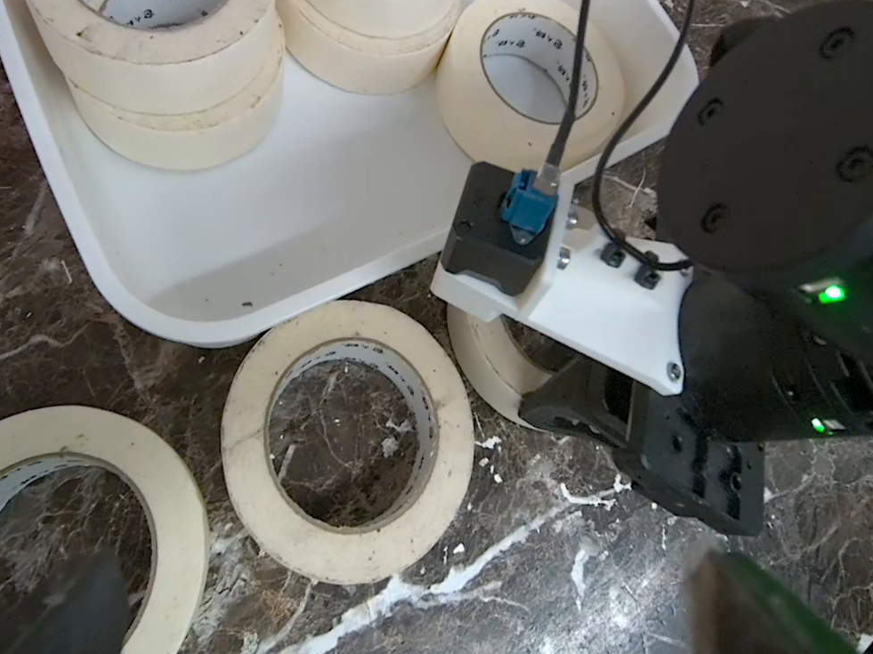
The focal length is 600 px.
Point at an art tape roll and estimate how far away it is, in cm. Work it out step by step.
Location: (369, 335)
Endpoints: (222, 442), (472, 442)
Size in the image = 472 - 222 = 250 px
Actual size ≈ 11.3 cm
Distance from the camera = focal length · actual size / size in the image = 600 · 11.3 / 250 = 27.1 cm
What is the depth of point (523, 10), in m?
0.392
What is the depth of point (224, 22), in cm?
28.8
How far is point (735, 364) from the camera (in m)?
0.191
